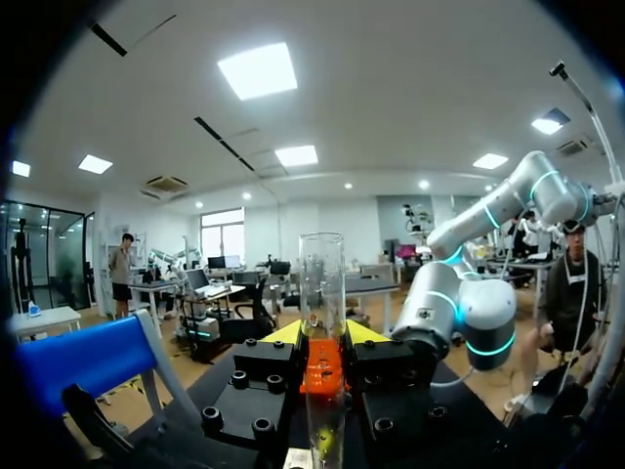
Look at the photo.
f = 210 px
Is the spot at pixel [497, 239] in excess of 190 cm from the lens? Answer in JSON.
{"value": true}
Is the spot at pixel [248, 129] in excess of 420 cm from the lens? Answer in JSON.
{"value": false}
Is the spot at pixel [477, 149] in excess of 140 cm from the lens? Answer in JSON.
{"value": true}
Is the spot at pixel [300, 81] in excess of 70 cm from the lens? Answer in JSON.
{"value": true}
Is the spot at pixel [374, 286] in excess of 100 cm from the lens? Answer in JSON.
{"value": true}
